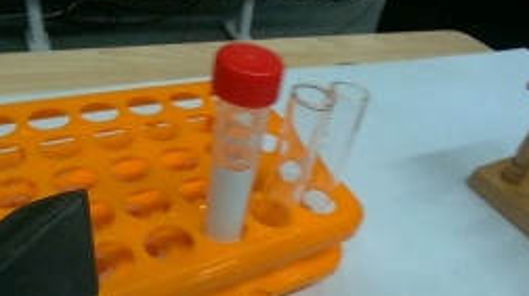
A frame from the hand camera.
- From the camera's point of view, does the red cap at (248, 70) need to move closer or farther to get to the wooden rack at (511, 181)?
- farther
- For the wooden rack at (511, 181) to end up at the red cap at (248, 70), does it shift right or left?
- left
- Is the red cap at (248, 70) too broad to fit between fingers with a 0.8 centimeters opening? Write 1 for yes and 0 for no.
- 1
- With respect to the picture, does the wooden rack at (511, 181) head down or up to reach the red cap at (248, 70)?
- up
